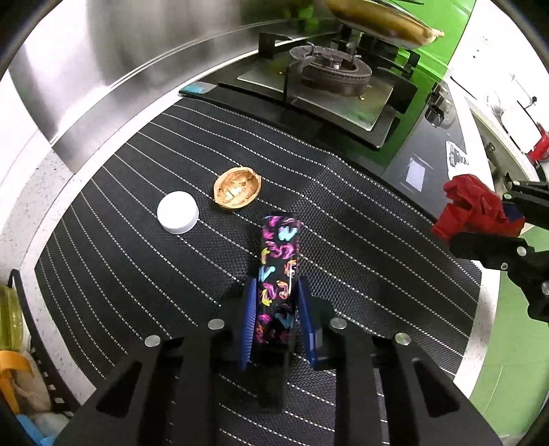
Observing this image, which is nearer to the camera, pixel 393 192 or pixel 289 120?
pixel 393 192

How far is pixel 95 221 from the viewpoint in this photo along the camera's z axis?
0.15m

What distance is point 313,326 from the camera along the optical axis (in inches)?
3.07

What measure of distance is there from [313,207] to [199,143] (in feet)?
0.42

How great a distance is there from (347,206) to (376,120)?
0.440 feet

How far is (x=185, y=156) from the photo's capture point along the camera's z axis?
0.18 metres

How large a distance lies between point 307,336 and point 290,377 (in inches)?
2.59

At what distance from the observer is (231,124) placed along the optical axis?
20.1 cm

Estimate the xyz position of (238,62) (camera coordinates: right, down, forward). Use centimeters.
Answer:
(-6.4, -28.5, 26.6)

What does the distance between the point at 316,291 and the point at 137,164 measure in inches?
8.13

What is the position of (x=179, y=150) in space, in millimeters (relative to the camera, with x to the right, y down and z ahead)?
(-96, -81, 183)

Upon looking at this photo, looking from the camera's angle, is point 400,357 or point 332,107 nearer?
point 400,357

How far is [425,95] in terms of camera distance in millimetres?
296

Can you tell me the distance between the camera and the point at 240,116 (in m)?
0.21

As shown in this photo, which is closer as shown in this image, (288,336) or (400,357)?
(400,357)

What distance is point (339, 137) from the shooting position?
197 mm

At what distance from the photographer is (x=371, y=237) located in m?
0.16
